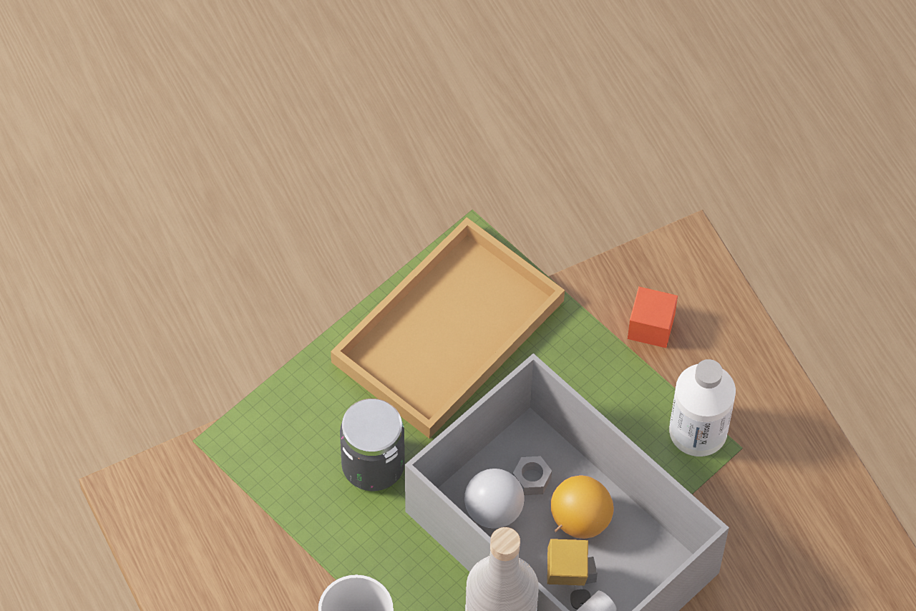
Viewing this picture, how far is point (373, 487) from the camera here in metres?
3.33

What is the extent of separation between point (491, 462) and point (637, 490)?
0.574ft

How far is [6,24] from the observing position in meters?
4.77

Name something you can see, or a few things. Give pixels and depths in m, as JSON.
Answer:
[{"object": "ball", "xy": [494, 498], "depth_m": 3.245}, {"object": "bottle", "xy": [702, 408], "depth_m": 3.275}]

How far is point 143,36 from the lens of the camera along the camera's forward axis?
4761 mm

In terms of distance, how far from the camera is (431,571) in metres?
3.29

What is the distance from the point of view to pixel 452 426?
3247 mm

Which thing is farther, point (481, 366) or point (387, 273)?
point (387, 273)

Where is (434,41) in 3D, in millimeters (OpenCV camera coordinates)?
(-38, -428, 4762)

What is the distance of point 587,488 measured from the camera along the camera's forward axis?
3.26m

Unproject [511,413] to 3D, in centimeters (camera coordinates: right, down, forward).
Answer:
(6.1, 12.3, 335.5)

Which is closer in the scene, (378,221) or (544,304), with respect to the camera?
(544,304)

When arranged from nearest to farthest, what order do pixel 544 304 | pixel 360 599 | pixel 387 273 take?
pixel 360 599, pixel 544 304, pixel 387 273

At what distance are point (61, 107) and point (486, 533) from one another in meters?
1.64

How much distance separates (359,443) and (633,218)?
143.1cm

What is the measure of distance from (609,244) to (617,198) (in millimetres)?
85

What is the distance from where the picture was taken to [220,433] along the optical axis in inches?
132.80

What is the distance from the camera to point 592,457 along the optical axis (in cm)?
334.5
